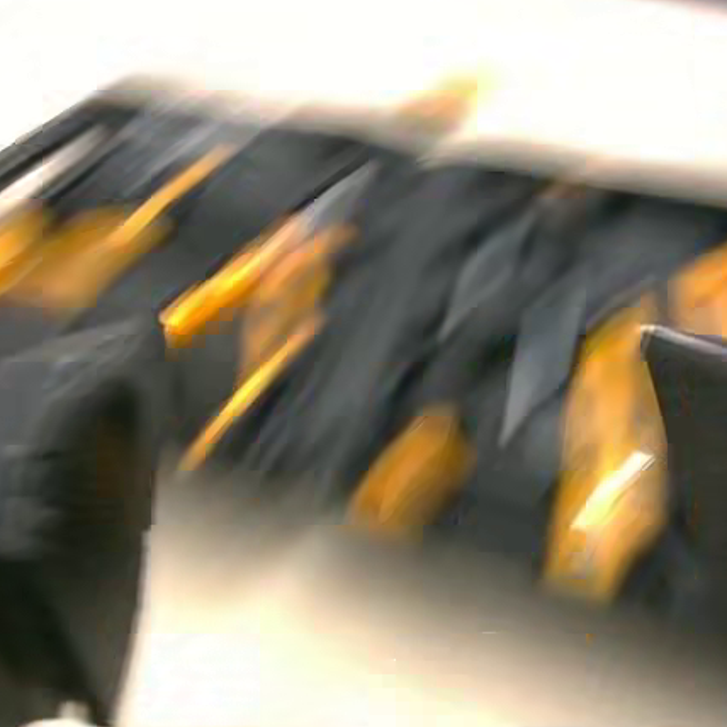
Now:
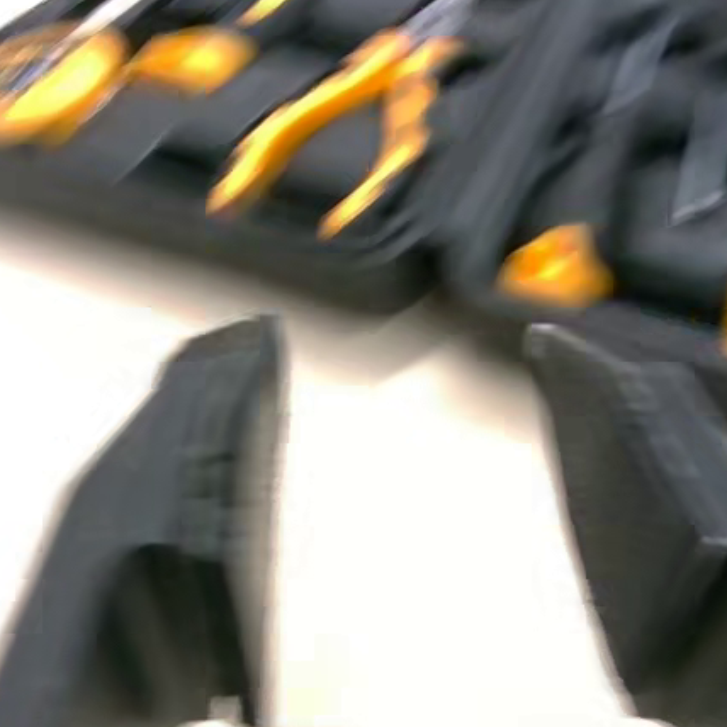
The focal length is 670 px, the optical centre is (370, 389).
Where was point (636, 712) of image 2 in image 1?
on the gripper
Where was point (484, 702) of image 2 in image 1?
out of view
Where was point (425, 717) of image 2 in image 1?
out of view
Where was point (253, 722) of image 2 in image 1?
on the gripper
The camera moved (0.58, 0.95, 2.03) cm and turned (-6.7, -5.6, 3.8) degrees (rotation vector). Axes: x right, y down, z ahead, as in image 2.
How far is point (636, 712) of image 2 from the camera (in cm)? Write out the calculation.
In image 1: it moves with the camera, so can't triangulate
Estimated depth ≈ 7.4 cm
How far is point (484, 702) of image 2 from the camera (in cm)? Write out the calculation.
In image 1: out of view, so can't triangulate
Estimated depth ≈ 12.7 cm
